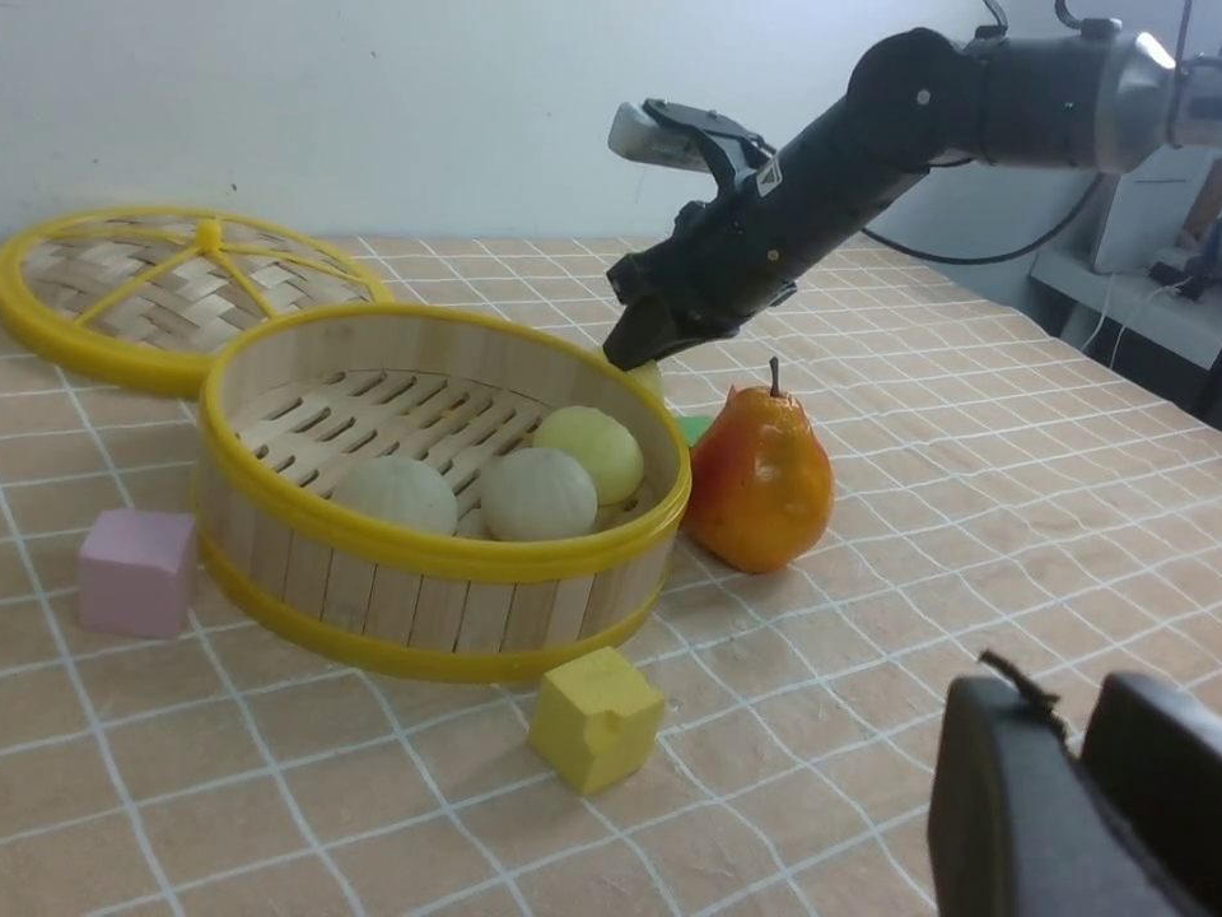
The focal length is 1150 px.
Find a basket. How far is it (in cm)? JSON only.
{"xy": [425, 549], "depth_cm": 42.4}
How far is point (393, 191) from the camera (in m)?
0.866
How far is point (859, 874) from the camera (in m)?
0.419
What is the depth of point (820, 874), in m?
0.415
